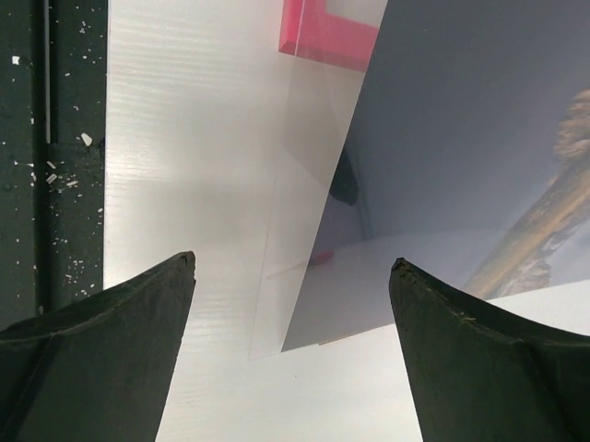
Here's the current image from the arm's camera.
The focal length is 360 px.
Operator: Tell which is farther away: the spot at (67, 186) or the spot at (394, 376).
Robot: the spot at (394, 376)
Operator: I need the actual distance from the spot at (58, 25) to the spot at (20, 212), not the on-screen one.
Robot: about 10.1 cm
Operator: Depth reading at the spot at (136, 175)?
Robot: about 20.7 cm
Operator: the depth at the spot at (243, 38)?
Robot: about 21.3 cm
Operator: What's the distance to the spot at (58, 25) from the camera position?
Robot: about 18.9 cm
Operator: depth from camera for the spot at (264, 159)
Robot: about 22.6 cm
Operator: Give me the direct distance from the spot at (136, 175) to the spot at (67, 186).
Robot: about 3.8 cm
